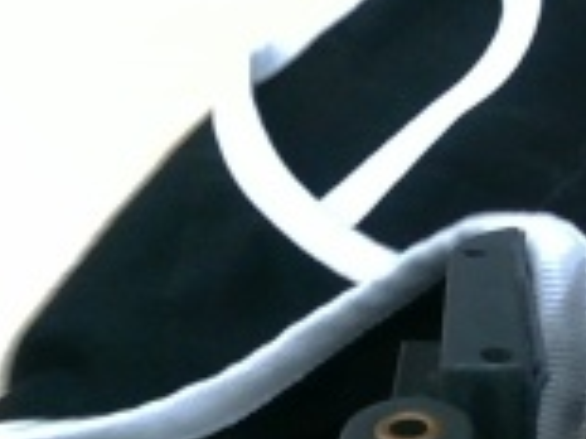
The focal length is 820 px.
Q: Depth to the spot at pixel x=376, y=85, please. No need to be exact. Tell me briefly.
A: Maybe 22 centimetres.
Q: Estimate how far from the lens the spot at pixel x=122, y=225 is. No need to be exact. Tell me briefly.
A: Close to 20 centimetres.
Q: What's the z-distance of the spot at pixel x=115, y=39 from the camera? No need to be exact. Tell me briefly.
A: It's about 25 centimetres away.
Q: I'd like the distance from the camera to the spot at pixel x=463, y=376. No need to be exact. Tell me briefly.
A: Roughly 8 centimetres.
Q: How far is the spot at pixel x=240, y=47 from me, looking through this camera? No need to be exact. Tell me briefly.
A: I'd say 24 centimetres.
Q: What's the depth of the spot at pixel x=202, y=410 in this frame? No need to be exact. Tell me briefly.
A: Estimated at 15 centimetres.
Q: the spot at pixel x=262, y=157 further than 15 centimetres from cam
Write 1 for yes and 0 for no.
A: 1
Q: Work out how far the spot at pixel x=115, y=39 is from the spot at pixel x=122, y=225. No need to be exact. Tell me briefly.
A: approx 7 centimetres
